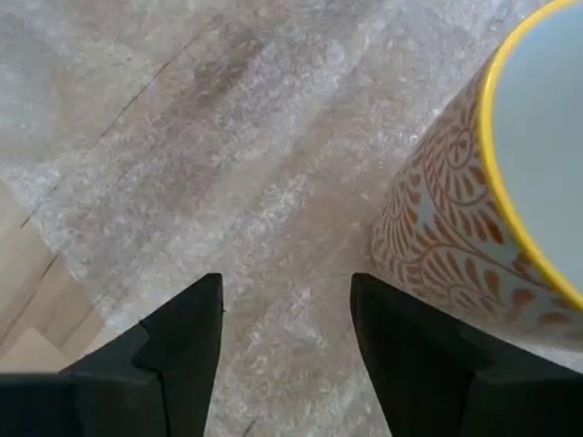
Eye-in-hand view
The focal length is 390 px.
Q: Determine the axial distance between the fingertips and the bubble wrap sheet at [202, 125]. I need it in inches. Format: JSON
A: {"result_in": 4.0}
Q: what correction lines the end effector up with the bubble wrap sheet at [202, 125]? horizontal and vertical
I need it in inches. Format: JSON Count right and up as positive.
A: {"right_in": -1.5, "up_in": 1.3}
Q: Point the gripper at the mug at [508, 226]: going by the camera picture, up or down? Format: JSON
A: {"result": "up"}
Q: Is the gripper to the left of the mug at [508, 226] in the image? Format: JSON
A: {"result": true}
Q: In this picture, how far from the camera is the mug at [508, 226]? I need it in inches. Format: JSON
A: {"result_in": 3.1}
